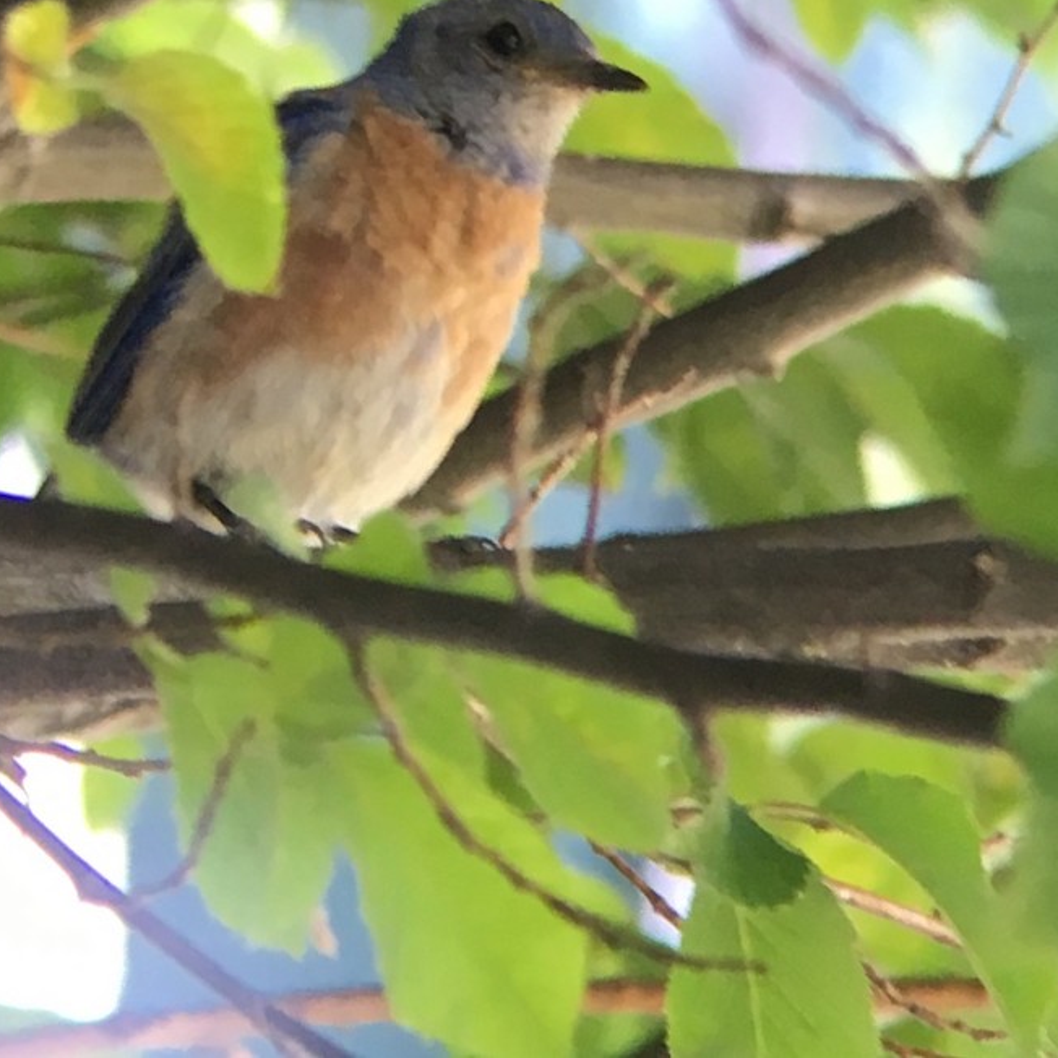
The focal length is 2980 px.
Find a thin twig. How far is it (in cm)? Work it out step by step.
Pixel: (477, 842)
Edges: (344, 651), (672, 963)
Size in the image = sqrt((672 - 344)**2 + (963 - 651)**2) = 453 px
Actual size ~ 7.7 cm
Distance = focal length * actual size / size in the image = 2980 * 7.7 / 453 = 50.7 cm
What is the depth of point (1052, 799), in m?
0.437
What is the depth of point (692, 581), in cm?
62.7
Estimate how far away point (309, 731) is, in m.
0.514
